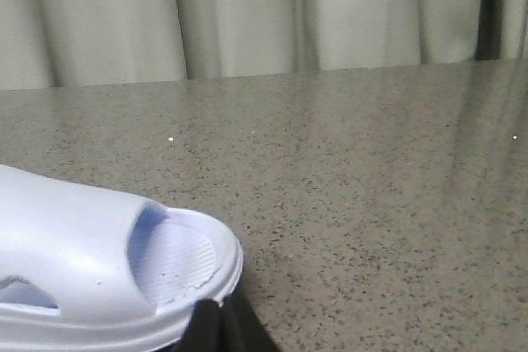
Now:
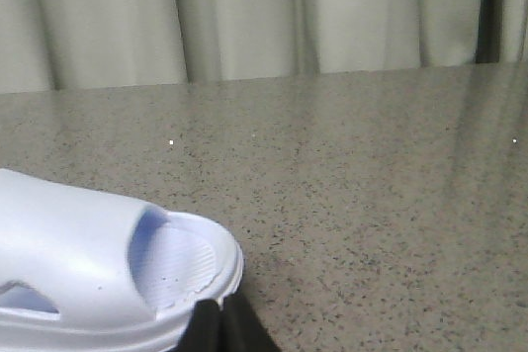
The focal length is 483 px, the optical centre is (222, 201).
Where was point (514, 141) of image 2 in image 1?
[515, 138]
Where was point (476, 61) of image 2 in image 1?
[476, 58]
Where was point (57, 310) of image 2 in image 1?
[57, 306]
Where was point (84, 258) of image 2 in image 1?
[83, 253]
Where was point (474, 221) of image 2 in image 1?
[474, 217]
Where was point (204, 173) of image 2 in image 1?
[203, 170]
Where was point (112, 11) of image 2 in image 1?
[111, 8]
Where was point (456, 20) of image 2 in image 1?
[456, 17]
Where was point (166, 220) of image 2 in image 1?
[166, 216]
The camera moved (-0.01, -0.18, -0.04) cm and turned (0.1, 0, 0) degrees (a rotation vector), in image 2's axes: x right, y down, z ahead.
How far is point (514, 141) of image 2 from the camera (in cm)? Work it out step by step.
Match in image 1: (515, 138)
Lens distortion: small
Without the rotation = (515, 138) rotated by (-0.1, 0, 0) degrees = (515, 139)
Disparity in y = 139 - 141 = -2 px, too small to triangulate
Depth ≈ 38.3 cm
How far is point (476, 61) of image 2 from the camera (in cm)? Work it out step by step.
Match in image 1: (476, 58)
Lens distortion: small
Without the rotation = (476, 58) rotated by (-0.1, 0, 0) degrees = (476, 59)
Disparity in y = 59 - 61 = -2 px, too small to triangulate
Depth ≈ 61.1 cm
